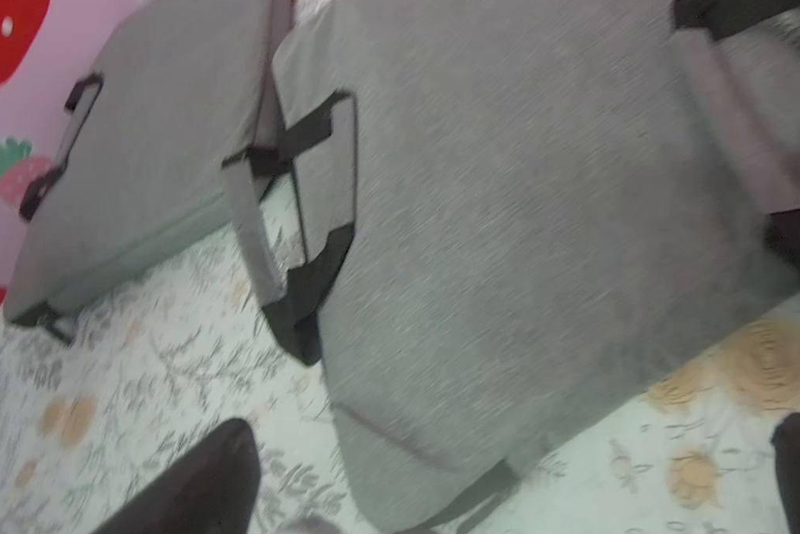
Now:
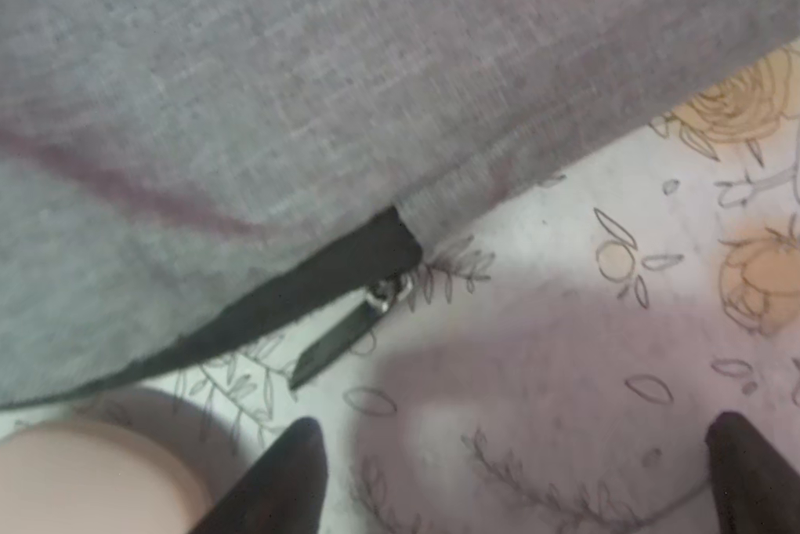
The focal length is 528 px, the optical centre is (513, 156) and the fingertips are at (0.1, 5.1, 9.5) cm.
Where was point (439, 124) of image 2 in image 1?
[516, 428]
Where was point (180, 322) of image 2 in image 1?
[443, 504]
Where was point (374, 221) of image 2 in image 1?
[498, 464]
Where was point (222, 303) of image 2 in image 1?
[453, 497]
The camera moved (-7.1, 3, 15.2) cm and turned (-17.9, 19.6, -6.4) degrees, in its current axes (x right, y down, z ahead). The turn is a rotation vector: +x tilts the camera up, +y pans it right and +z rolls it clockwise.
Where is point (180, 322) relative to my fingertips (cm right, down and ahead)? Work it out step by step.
Same point in image 1: (443, 504)
Lens distortion: small
Corrected for the turn = (443, 504) rotated by (17.9, -19.6, 6.4) degrees = (237, 307)
Disparity in x = 237 - 180 = 57 px
Pixels from centre = 237 - 513 = -276 px
Depth = (focal length * move right - pixels from centre * move ahead) / disparity = (528 * (-7.1) - (-276) * 15.2) / 57 = (-3748.8 - (-4195.2)) / 57 = 446.4 / 57 = 7.8 cm
Right of the camera ≈ -4.9 cm
Down from the camera ≈ 2.3 cm
From the fingertips = (right, down, depth) - fingertips = (-4.9, 2.3, 7.8) - (0.1, 5.1, 9.5) = (-5.0, -2.8, -1.7) cm
Is that point where the fingertips would close? no
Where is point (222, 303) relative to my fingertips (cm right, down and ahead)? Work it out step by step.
Same point in image 1: (453, 497)
Lens distortion: small, but non-square pixels can throw off triangulation
Depth ≈ 8.2 cm
Right of the camera ≈ -4.5 cm
Down from the camera ≈ 2.1 cm
From the fingertips = (right, down, depth) - fingertips = (-4.5, 2.1, 8.2) - (0.1, 5.1, 9.5) = (-4.6, -3.0, -1.3) cm
Is that point where the fingertips would close? no
